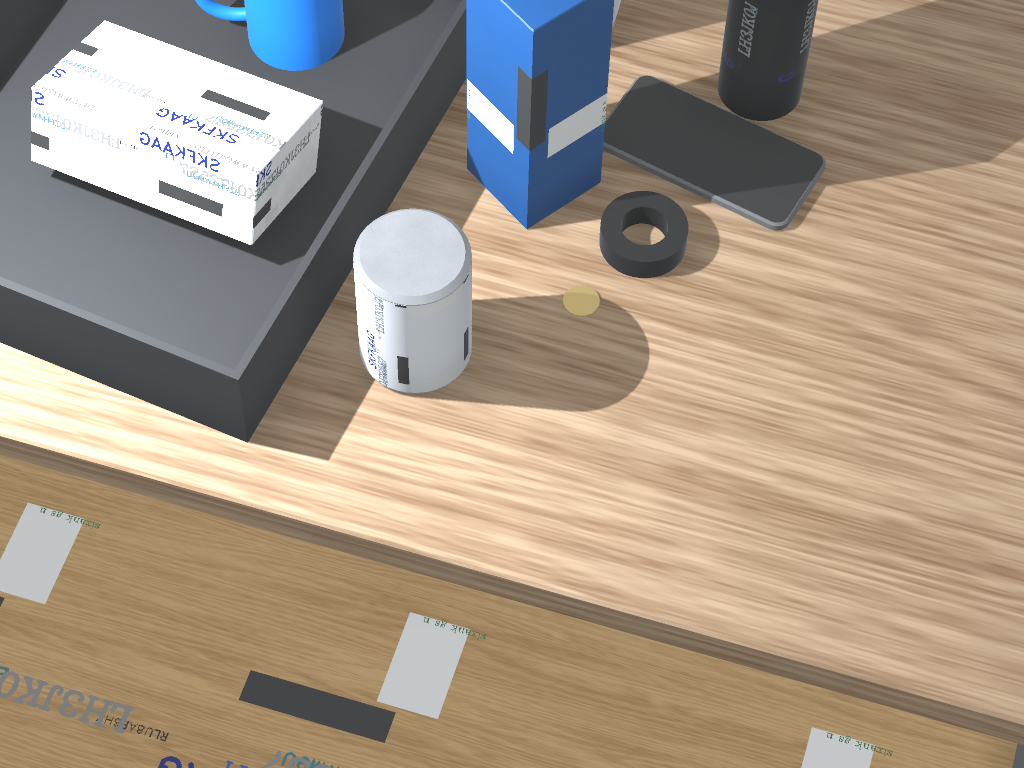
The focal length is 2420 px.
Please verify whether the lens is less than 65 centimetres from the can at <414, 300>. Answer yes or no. No
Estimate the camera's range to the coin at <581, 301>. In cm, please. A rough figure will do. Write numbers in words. One hundred sixty-two centimetres
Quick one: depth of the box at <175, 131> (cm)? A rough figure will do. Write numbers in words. One hundred fifty-nine centimetres
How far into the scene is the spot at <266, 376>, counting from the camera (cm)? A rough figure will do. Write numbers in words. One hundred fifty-five centimetres
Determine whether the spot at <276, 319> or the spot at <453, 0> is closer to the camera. The spot at <276, 319>
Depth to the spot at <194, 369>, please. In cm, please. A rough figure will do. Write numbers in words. One hundred fifty-one centimetres
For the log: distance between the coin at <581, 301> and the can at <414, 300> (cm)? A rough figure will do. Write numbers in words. Seventeen centimetres
